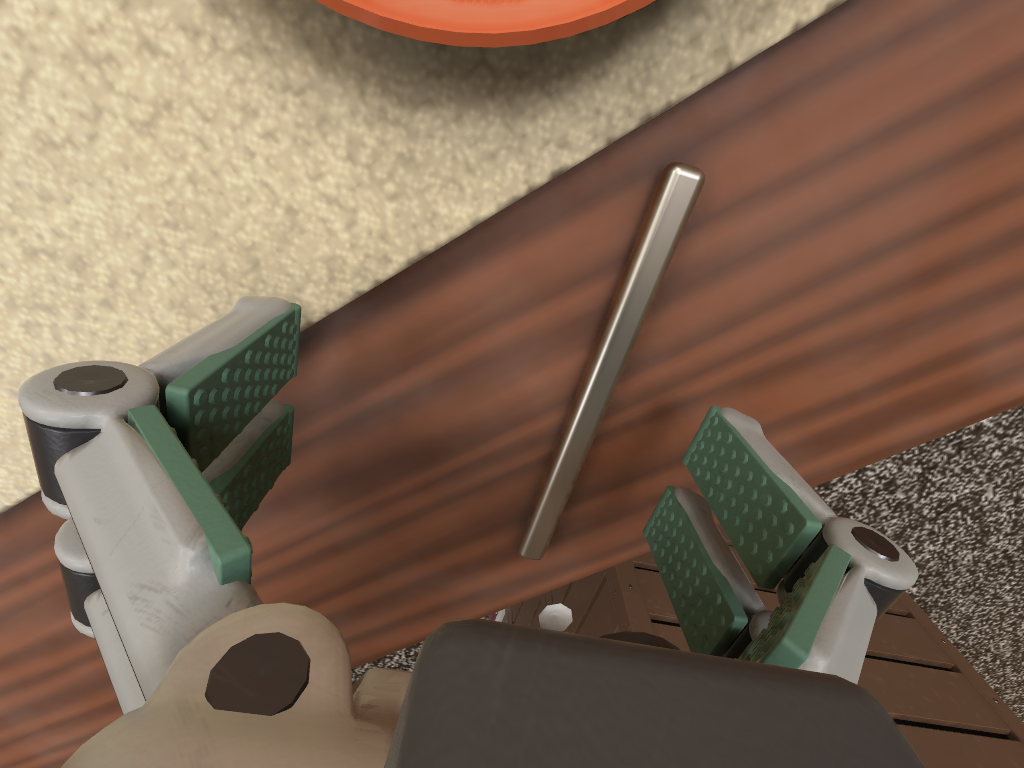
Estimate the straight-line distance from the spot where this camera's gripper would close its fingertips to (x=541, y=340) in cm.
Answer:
3.5

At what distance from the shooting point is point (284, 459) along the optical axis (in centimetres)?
13.3

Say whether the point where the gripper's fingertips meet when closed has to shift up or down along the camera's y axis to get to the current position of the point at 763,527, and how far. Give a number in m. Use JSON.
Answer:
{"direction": "down", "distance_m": 0.017}

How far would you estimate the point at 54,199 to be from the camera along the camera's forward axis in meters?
0.119

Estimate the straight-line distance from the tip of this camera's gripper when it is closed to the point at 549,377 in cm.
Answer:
3.2

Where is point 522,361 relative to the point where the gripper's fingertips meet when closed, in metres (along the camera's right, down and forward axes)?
(0.008, -0.022, 0.019)

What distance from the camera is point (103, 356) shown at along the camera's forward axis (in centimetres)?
13.9

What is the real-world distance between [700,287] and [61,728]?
0.383 meters

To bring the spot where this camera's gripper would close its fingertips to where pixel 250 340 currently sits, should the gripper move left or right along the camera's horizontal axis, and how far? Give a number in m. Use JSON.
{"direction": "left", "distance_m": 0.048}

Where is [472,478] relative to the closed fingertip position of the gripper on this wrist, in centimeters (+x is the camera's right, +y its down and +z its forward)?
(-1.0, 2.1, 4.1)

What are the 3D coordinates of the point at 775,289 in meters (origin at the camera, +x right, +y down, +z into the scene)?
(0.082, -0.029, 0.145)

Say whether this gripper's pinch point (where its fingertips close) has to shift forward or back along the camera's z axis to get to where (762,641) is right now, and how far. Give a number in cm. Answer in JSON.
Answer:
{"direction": "back", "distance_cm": 5.7}

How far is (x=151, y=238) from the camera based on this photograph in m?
0.124

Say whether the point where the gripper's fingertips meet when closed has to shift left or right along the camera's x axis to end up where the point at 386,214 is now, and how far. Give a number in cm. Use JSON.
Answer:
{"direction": "left", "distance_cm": 2.8}

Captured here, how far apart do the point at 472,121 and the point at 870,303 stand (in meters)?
0.133

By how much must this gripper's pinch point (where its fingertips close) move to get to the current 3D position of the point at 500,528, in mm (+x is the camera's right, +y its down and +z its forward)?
(0, 44, 54)

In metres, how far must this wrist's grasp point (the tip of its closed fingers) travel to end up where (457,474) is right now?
0.048

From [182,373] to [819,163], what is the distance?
16.1 centimetres

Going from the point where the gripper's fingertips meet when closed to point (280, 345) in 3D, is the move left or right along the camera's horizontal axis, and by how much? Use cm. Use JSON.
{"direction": "left", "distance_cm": 4.9}

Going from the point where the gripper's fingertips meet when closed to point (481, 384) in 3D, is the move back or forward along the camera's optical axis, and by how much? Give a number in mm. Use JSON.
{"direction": "forward", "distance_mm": 23}
